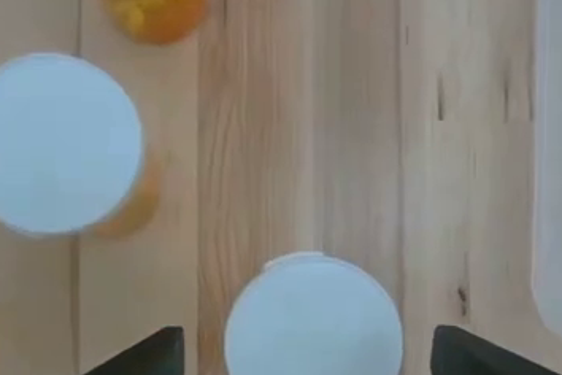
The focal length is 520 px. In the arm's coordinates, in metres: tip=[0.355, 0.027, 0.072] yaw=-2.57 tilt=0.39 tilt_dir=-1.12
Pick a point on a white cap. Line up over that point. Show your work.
White cap: at (313, 339)
Where the gripper would land: (300, 334)
Error right in the image ~ 0.004 m
Error up in the image ~ -0.001 m
Image right, in the arm's axes = (cos(yaw), sin(yaw)) = (cos(-2.57), sin(-2.57)) = (-0.841, -0.541)
Image up, in the arm's axes = (-sin(yaw), cos(yaw)) = (0.541, -0.841)
Move = error right * image right + error up * image up = 0.004 * (-0.841, -0.541) + (-0.001) * (0.541, -0.841) = (-0.004, -0.001) m
Target = tip + move = (0.355, 0.027) + (-0.004, -0.001) = (0.351, 0.026) m
Distance to move = sqrt((-0.004)**2 + (-0.001)**2) = 0.004 m
Lined up already (within 0.02 m)? 0.004 < 0.02, so yes
